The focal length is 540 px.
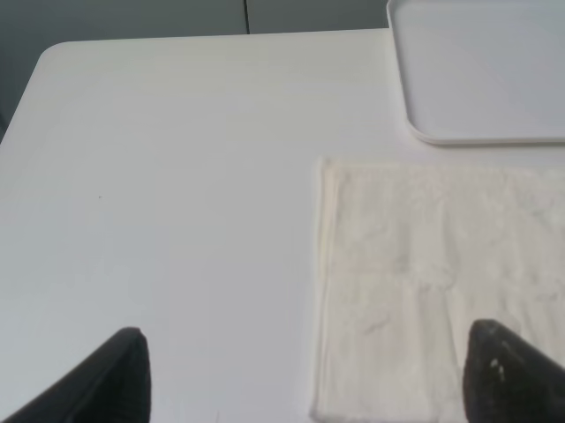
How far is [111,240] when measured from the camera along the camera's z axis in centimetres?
40.3

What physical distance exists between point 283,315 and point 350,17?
0.41 m

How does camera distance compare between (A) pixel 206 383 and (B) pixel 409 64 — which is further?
(B) pixel 409 64

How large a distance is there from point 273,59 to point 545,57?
10.49 inches

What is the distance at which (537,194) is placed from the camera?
0.41 metres

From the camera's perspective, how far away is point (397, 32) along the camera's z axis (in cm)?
57.0

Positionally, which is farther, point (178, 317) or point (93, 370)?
point (178, 317)

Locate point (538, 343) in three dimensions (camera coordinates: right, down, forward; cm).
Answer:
(15.8, 8.3, 33.3)

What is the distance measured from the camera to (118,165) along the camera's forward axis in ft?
1.50

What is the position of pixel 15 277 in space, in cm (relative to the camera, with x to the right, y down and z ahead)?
(-18.8, 4.8, 38.4)

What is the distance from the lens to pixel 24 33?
0.64m

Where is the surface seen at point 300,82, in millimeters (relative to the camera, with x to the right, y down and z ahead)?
(18, -123, 522)

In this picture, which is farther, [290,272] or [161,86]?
[161,86]

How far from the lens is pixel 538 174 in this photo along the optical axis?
0.43 m

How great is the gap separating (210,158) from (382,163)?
145mm

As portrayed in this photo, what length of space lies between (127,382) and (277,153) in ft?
1.22

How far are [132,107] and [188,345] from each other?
0.842 feet

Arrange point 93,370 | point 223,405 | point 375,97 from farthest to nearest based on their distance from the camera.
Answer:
point 375,97 → point 223,405 → point 93,370

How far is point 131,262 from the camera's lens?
38.9 centimetres

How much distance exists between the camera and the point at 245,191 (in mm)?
430

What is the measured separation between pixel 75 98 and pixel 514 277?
415 millimetres

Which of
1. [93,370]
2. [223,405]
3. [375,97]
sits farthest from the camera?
[375,97]

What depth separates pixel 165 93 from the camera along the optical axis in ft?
1.70
